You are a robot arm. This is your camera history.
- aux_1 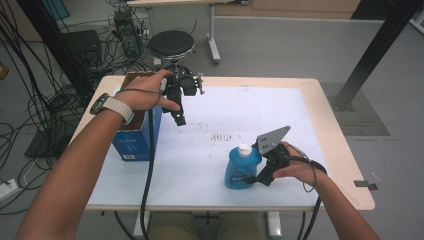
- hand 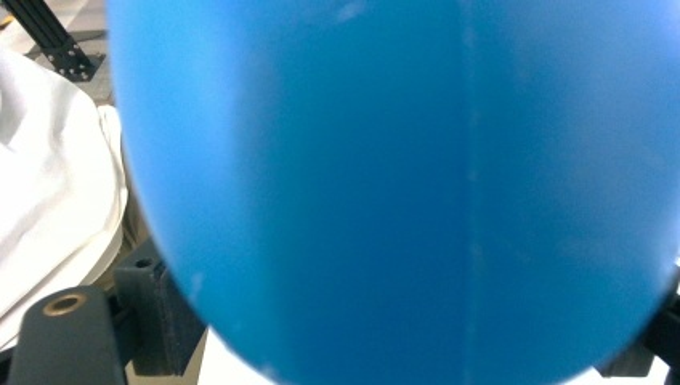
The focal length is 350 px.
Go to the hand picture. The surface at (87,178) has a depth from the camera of 30 cm.
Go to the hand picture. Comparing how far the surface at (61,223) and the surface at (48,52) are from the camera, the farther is the surface at (48,52).
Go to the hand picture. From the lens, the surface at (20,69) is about 30 cm away.
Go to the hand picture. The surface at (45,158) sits 27 cm from the camera.
